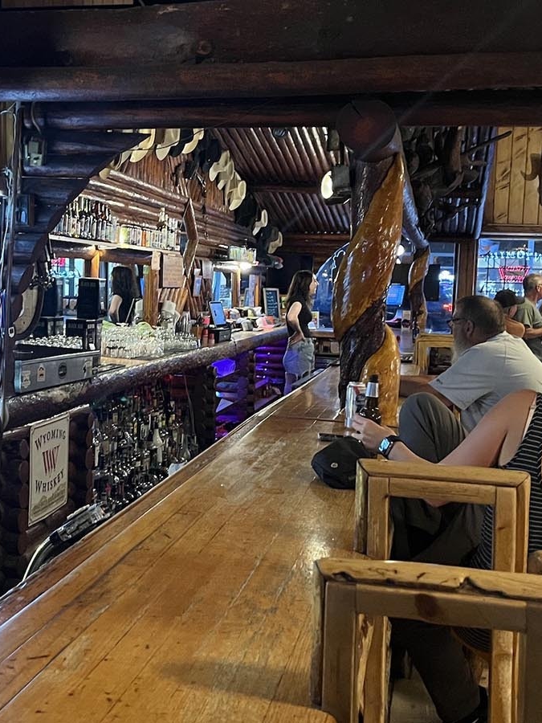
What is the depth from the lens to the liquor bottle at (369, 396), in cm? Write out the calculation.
Edges: (373, 375), (376, 423)
Physical span across the line of sight: about 17.8 cm
Span in pixels = sqrt((376 - 373)^2 + (423 - 375)^2) = 48 px
Focal length: about 930 px
Distance = focal length * physical span / span in pixels = 930 * 17.8 / 48 = 344.9 cm
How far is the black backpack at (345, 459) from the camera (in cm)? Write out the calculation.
Edges: (355, 438), (326, 485)
Physical span across the line of sight: about 19.3 cm
Span in pixels = sqrt((355 - 326)^2 + (485 - 438)^2) = 55 px
Distance = focal length * physical span / span in pixels = 930 * 19.3 / 55 = 326.3 cm
